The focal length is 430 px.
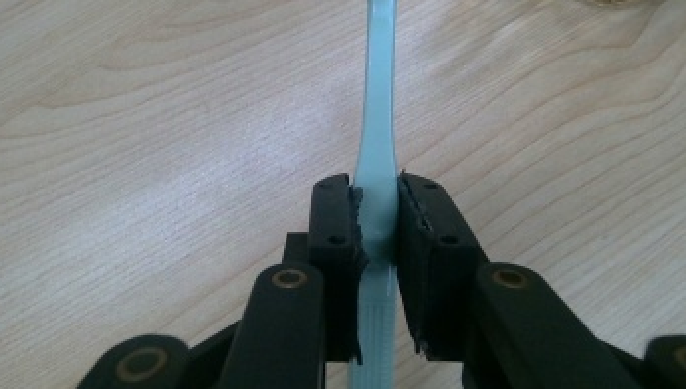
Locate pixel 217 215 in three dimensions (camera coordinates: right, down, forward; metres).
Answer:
(-0.050, 0.008, 0.171)

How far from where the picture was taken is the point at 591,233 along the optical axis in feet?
0.585

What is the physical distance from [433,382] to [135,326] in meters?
0.120

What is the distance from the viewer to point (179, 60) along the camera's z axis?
173mm

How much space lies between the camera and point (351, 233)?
0.270ft

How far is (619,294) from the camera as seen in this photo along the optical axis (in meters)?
0.178

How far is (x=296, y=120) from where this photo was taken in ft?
0.572

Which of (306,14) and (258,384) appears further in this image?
(306,14)

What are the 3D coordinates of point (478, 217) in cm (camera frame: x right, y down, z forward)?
(5.5, 0.9, 17.7)

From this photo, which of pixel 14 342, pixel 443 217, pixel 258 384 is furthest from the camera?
pixel 14 342

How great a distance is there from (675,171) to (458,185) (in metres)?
0.091

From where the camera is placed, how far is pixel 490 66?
18.0 cm

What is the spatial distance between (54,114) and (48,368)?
3.96 inches

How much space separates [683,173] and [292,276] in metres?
0.185

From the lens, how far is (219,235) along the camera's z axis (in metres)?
0.171

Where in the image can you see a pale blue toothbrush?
(377,78)

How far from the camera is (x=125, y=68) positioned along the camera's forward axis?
0.564 feet

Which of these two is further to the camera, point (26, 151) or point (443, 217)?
point (26, 151)
